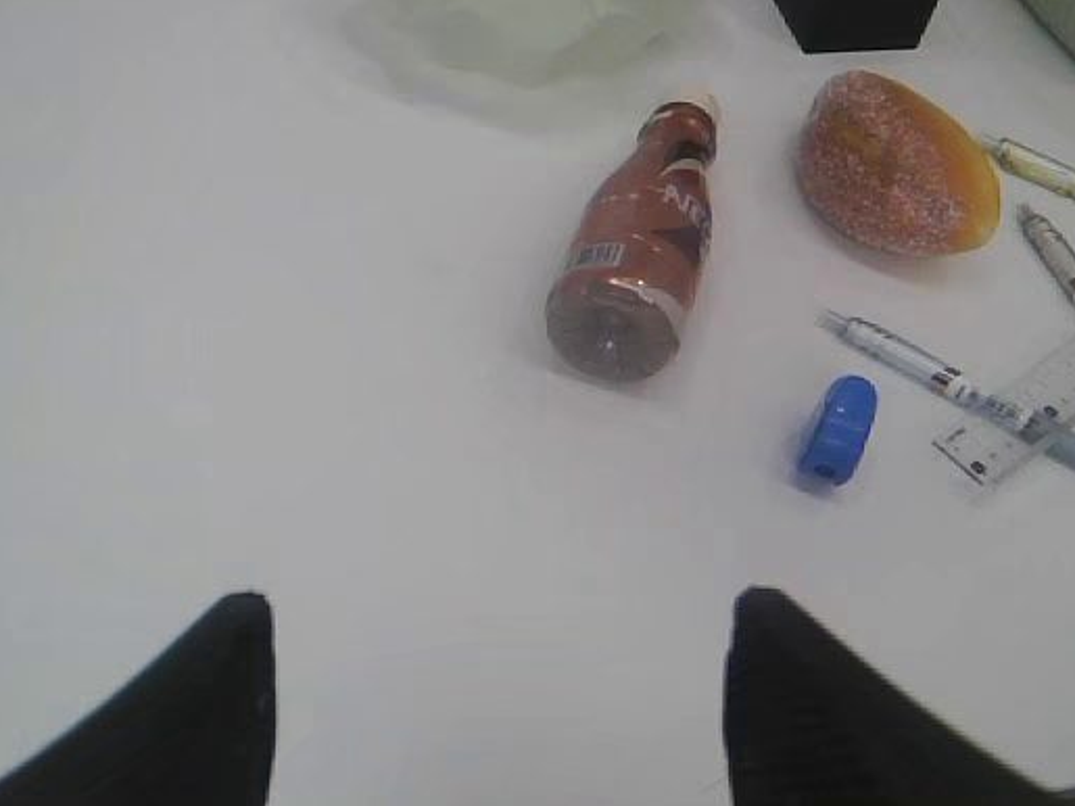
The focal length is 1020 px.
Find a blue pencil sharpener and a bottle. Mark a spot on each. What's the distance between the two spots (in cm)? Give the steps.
Blue pencil sharpener: pixel (835, 439), depth ~ 39.1 cm
Bottle: pixel (620, 301), depth ~ 39.9 cm
Difference across the image ~ 9.6 cm
Depth difference = 39.9 - 39.1 = 0.8 cm
Total distance = sqrt(difference across the image**2 + depth difference**2) = sqrt(9.6**2 + 0.8**2) = 9.6 cm
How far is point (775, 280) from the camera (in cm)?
48.1
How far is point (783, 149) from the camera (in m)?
0.542
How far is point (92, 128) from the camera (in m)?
0.517
